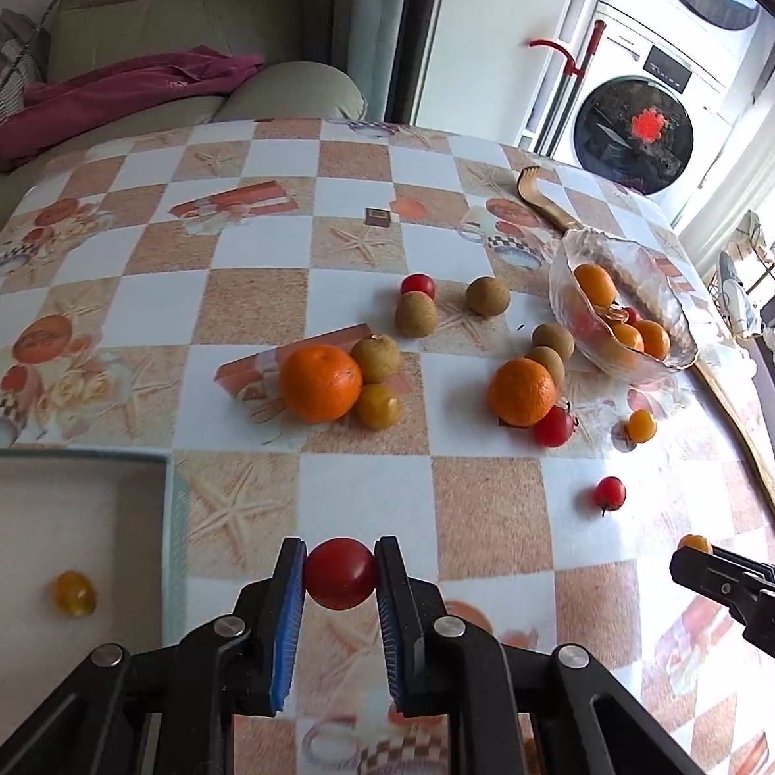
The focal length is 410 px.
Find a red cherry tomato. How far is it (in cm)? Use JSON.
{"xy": [338, 570], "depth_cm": 10.7}
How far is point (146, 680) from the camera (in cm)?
6.5
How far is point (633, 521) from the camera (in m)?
0.198
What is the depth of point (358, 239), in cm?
26.3
